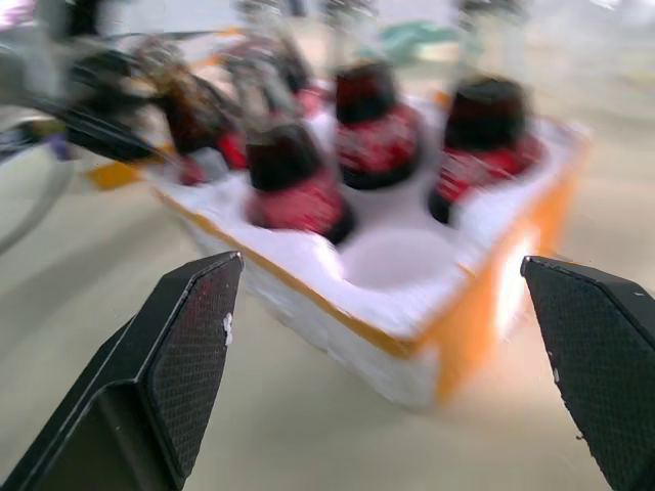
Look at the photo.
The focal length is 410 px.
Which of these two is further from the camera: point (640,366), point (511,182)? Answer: Point (511,182).
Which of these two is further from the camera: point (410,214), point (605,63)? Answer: Point (605,63).
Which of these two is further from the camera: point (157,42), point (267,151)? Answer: Point (157,42).
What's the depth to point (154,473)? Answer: Around 6.3 centimetres.
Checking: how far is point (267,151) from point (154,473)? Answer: Around 17.4 centimetres.
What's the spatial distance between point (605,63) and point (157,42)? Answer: Around 40.3 centimetres.
